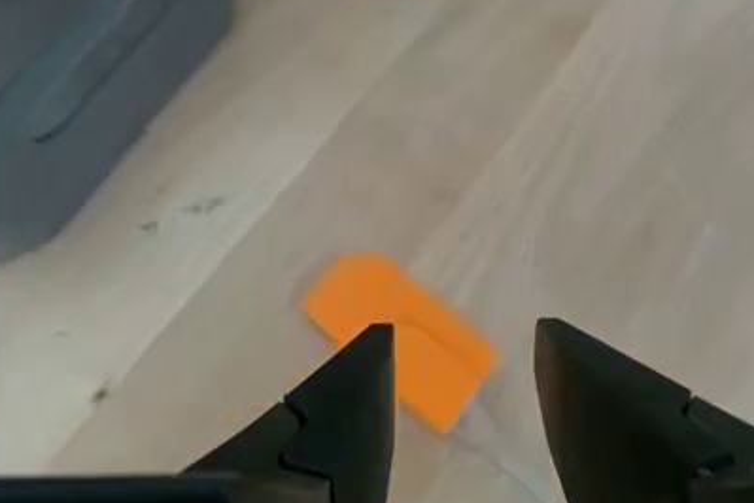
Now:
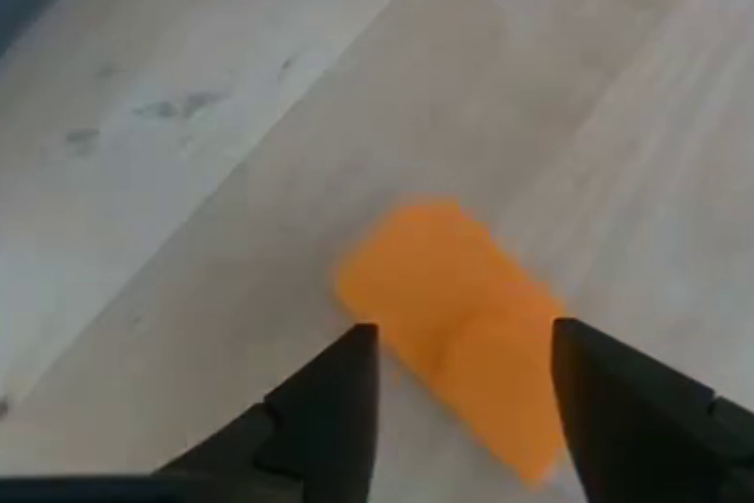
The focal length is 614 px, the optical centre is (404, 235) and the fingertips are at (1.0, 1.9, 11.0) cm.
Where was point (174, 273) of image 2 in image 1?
[204, 307]
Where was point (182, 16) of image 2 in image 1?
[205, 151]
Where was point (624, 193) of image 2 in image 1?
[493, 243]
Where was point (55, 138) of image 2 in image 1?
[131, 228]
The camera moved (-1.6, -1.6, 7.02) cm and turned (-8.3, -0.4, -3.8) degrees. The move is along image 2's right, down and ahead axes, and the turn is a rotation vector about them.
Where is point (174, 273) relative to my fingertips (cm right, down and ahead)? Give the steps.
Same point in image 1: (204, 307)
Lens distortion: small
With the camera's turn undone = (204, 307) rotated by (8.3, 0.4, 3.8) degrees = (208, 205)
Shift in y = 205 - 273 = -68 px
Pixels from centre = 205 - 235 = -30 px
Depth = (focal length * move down - pixels from centre * move ahead) / shift = (614 * (-1.6) - (-30) * 7.02) / (-68) = (-982.4 - (-210.6)) / (-68) = -771.8 / (-68) = 11.3 cm
Right of the camera = (x - centre x) * depth / focal length = (174 - 404) * 11.3 / 614 = -4.2 cm
Down from the camera = (y - centre y) * depth / focal length = (273 - 235) * 11.3 / 614 = 0.7 cm
From the fingertips = (right, down, depth) - fingertips = (-4.2, 0.7, 11.3) - (1.0, 1.9, 11.0) = (-5.2, -1.2, 0.3) cm
Is that point where the fingertips would close? no
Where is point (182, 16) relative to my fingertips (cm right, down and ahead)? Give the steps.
Same point in image 1: (205, 151)
Lens distortion: small
With the camera's turn undone = (205, 151) rotated by (8.3, 0.4, 3.8) degrees = (212, 45)
Shift in x = 212 - 182 = 30 px
Pixels from centre = 212 - 404 = -192 px
Depth = (focal length * move right - pixels from centre * move ahead) / shift = (614 * (-1.6) - (-192) * 7.02) / 30 = (-982.4 - (-1347.84)) / 30 = 365.44 / 30 = 12.2 cm
Right of the camera = (x - centre x) * depth / focal length = (182 - 404) * 12.2 / 614 = -4.4 cm
Down from the camera = (y - centre y) * depth / focal length = (16 - 235) * 12.2 / 614 = -4.4 cm
From the fingertips = (right, down, depth) - fingertips = (-4.4, -4.4, 12.2) - (1.0, 1.9, 11.0) = (-5.4, -6.3, 1.2) cm
Is that point where the fingertips would close? no
